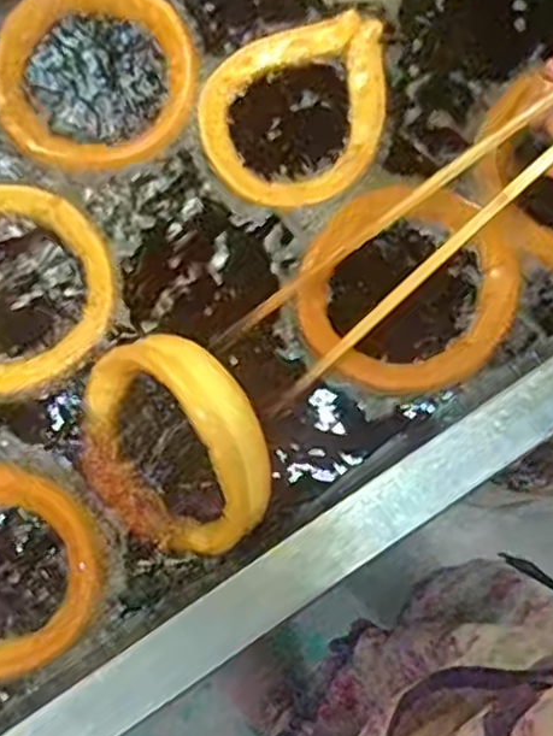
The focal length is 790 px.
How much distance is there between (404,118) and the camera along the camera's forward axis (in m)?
0.65

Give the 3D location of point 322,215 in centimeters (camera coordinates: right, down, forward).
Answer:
(3.6, -11.9, 63.1)

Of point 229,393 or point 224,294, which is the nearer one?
point 229,393

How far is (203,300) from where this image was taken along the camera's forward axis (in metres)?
0.62

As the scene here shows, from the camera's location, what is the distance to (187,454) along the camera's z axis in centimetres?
59.1

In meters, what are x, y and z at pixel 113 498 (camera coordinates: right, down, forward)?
(-0.122, 0.098, 0.588)

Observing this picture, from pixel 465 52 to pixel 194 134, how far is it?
0.23 m

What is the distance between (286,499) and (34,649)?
0.21m

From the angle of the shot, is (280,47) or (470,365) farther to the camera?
(280,47)

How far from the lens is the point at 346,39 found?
0.67 metres

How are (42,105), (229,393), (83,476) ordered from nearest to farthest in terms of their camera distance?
1. (229,393)
2. (83,476)
3. (42,105)

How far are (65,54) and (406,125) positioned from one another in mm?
288

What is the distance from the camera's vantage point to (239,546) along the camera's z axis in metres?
0.57

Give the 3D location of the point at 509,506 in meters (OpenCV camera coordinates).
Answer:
(0.357, 0.213, 1.219)

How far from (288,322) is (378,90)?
20.6 cm

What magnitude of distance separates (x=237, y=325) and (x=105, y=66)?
0.822ft

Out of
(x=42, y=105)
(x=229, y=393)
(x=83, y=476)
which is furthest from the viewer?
(x=42, y=105)

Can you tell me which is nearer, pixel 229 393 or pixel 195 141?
pixel 229 393

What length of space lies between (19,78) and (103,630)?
0.45m

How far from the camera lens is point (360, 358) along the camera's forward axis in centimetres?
60.1

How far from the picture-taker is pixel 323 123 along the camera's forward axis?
65.0 centimetres

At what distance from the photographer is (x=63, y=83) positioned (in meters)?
0.67

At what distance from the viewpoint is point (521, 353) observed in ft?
2.00
